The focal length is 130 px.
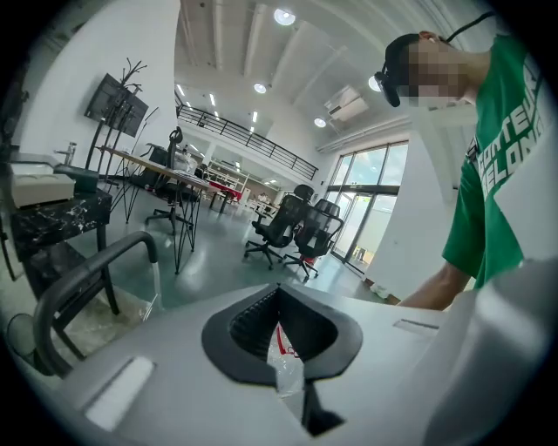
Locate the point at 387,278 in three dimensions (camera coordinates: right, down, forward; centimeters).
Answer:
(243.2, 128.8, 228.8)

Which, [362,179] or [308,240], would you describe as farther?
[362,179]

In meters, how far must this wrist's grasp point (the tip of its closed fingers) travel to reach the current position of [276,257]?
2.174

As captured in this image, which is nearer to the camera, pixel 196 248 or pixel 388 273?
pixel 196 248

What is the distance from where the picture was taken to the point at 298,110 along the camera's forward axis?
535.5cm

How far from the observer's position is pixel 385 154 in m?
3.457

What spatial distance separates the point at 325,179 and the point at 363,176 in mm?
1889

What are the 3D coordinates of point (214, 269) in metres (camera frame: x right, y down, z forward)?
(-0.628, 0.486, 1.182)

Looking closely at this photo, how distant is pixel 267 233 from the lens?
5.470 feet

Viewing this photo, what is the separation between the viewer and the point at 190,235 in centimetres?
158.1

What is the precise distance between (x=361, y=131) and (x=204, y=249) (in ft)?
19.201

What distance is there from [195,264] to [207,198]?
163.81 inches

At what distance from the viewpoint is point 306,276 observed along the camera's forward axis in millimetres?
1824

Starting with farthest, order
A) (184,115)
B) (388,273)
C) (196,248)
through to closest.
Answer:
(184,115) > (388,273) > (196,248)

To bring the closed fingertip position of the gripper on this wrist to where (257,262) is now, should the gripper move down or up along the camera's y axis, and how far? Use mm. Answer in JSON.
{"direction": "down", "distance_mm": 522}

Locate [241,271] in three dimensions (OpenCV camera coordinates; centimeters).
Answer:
(-39.7, 56.5, 137.8)

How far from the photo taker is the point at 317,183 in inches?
252.28

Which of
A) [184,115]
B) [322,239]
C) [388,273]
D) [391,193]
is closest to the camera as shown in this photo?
[322,239]

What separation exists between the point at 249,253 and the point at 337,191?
189.35 inches

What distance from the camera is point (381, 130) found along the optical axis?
3.330m

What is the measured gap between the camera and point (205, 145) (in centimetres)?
493.2

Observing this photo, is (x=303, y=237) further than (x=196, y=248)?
Yes

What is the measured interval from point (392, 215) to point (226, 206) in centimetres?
524.4

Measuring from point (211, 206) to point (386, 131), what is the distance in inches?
245.33

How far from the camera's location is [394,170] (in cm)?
310.2

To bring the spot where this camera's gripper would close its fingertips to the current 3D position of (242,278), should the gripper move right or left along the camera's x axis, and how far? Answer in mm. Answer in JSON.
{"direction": "left", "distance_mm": 367}

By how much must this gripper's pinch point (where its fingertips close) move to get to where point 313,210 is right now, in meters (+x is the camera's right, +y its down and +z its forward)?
(0.459, -0.186, 1.584)
